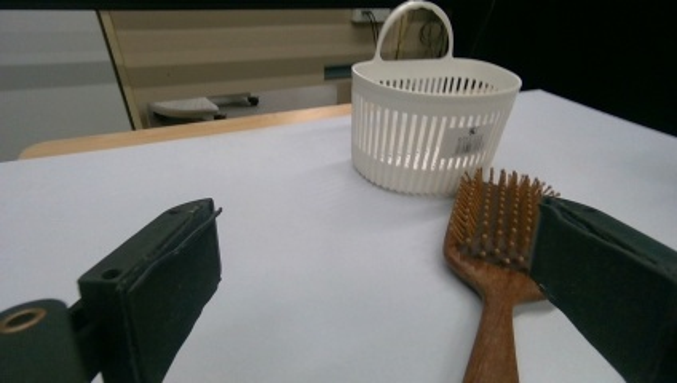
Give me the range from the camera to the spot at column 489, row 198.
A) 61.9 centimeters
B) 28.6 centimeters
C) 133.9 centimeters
B
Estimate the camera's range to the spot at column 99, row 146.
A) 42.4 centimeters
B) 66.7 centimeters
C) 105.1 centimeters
A
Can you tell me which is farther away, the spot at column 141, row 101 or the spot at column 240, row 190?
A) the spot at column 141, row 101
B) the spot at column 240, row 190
A
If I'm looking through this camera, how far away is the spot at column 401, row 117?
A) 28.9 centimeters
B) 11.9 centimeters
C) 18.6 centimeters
A
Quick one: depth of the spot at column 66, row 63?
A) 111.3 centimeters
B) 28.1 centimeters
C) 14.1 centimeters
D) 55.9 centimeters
A
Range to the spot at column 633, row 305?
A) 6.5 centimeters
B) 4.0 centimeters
A
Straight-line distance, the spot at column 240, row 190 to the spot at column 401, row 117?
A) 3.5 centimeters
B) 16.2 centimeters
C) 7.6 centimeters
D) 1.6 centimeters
B
